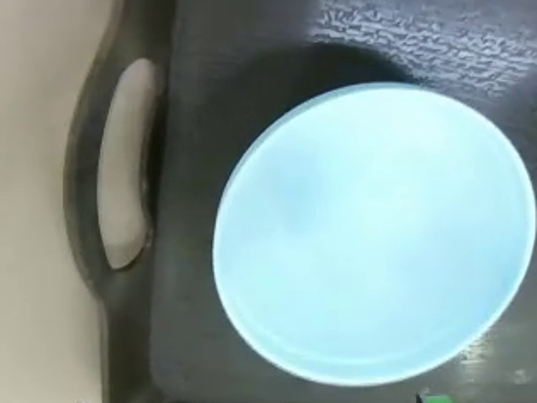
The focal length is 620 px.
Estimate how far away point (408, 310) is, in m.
0.245
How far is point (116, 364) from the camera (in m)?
0.265
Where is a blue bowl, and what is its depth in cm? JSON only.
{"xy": [374, 232], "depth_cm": 25.3}
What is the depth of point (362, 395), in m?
0.311
